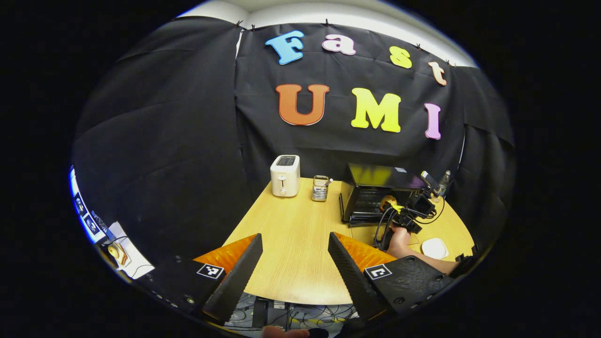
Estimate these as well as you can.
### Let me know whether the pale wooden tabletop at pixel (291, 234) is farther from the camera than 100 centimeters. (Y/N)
N

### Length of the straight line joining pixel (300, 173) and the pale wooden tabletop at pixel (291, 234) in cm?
~53.7 centimeters

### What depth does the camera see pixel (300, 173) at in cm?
~94.3 centimeters

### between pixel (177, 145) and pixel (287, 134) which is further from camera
pixel (287, 134)

